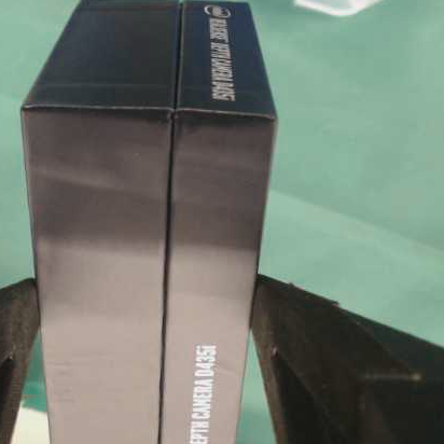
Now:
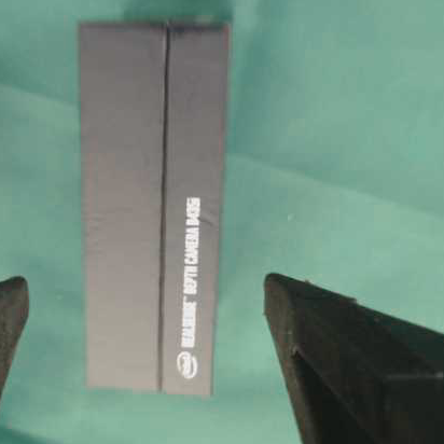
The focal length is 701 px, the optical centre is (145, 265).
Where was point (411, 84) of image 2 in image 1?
[332, 128]
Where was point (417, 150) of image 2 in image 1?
[337, 172]
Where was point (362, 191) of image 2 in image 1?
[301, 198]
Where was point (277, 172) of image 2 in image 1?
hidden
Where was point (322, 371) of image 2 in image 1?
on the gripper
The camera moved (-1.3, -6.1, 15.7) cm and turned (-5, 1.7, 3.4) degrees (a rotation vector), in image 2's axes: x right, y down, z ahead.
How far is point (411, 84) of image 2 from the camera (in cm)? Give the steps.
Same point in image 1: (332, 128)
Lens distortion: small
With the camera's turn undone = (332, 128) rotated by (5, -1.7, -3.4) degrees = (303, 54)
Shift in x = 303 − 411 = -108 px
Pixels from centre = 303 − 145 = 158 px
Depth = (focal length × move right − pixels from centre × move ahead) ÷ shift = (701 × (-1.3) − 158 × 15.7) ÷ (-108) = (-911.3 − 2480.6) ÷ (-108) = -3391.9 ÷ (-108) = 31.4 cm
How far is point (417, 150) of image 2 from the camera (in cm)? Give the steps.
Same point in image 1: (337, 172)
Lens distortion: small
With the camera's turn undone = (337, 172) rotated by (5, -1.7, -3.4) degrees = (310, 99)
Shift in x = 310 − 417 = -107 px
Pixels from centre = 310 − 145 = 165 px
Depth = (focal length × move right − pixels from centre × move ahead) ÷ shift = (701 × (-1.3) − 165 × 15.7) ÷ (-107) = (-911.3 − 2590.5) ÷ (-107) = -3501.8 ÷ (-107) = 32.7 cm
